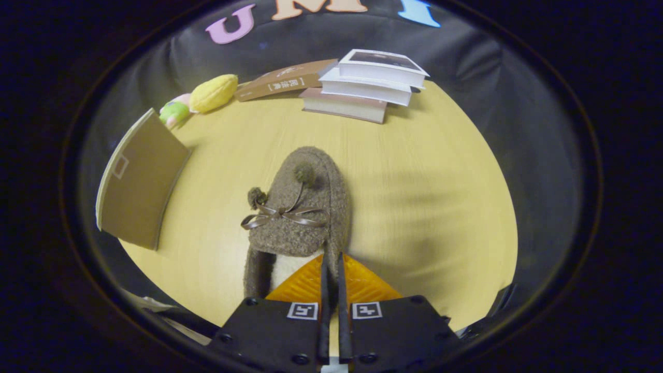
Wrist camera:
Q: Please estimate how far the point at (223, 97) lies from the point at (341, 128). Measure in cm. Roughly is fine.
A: 39cm.
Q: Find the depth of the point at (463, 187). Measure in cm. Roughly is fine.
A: 21cm.
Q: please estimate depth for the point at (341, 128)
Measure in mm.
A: 274mm.
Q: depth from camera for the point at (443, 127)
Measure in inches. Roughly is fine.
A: 10in.
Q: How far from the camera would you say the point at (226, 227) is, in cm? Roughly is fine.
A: 21cm.
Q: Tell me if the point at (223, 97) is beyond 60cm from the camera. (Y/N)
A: N.
